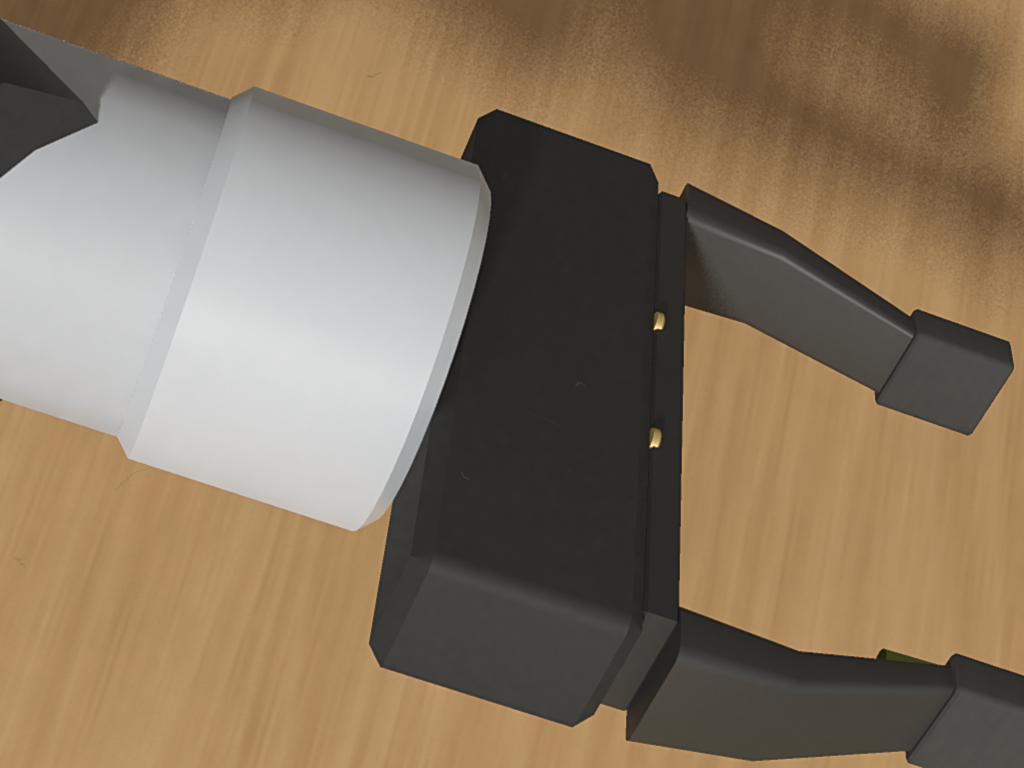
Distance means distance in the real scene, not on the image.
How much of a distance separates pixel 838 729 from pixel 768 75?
34.6 centimetres

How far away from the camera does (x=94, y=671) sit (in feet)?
1.96

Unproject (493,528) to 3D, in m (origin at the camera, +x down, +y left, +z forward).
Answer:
(0.023, 0.003, 0.368)

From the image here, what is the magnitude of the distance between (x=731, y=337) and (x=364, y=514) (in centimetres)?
26.2

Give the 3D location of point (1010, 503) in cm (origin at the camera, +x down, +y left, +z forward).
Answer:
(3.1, -13.1, 61.6)

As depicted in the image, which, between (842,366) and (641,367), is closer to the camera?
(641,367)

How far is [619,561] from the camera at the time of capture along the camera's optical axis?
0.37m

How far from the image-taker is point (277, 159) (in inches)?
15.20

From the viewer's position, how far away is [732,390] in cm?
63.7

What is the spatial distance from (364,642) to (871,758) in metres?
0.13

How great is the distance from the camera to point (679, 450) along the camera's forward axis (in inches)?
15.92

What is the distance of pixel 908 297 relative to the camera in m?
0.65

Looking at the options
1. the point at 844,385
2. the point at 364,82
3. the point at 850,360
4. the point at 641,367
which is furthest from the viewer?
the point at 364,82

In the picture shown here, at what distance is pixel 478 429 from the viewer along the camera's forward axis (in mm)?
385

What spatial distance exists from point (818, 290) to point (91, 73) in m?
0.16

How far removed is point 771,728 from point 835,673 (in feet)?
0.04

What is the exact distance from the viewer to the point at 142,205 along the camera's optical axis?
37.9 cm

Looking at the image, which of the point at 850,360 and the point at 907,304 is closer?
the point at 850,360

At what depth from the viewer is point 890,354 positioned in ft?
1.54

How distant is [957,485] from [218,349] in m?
0.29

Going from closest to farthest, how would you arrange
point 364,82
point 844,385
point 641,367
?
1. point 641,367
2. point 844,385
3. point 364,82

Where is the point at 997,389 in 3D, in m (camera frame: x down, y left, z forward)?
(0.001, -0.097, 0.469)

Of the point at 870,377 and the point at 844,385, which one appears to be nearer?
the point at 870,377
